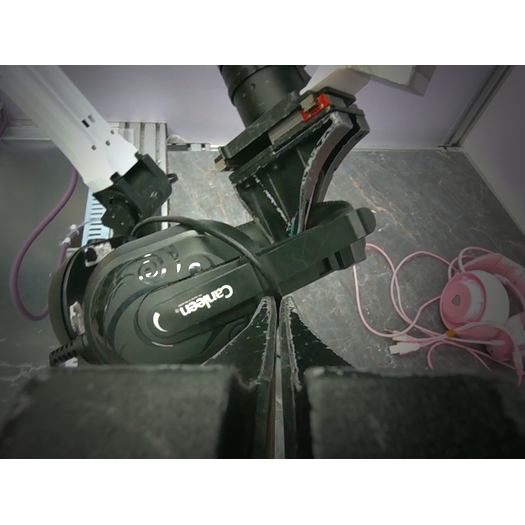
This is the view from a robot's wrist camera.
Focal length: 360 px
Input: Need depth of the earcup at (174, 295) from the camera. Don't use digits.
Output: sixteen centimetres
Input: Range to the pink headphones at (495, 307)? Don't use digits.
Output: forty-seven centimetres
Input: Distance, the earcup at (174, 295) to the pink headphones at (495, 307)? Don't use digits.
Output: forty-eight centimetres
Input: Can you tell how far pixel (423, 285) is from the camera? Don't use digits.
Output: fifty-nine centimetres
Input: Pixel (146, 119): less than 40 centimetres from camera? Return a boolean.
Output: false
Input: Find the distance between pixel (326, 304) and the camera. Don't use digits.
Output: fifty-five centimetres
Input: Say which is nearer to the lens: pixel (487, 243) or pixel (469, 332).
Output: pixel (469, 332)
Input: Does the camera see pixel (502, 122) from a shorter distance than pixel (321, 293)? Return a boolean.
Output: false
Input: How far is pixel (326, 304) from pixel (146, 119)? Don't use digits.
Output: fifty-four centimetres
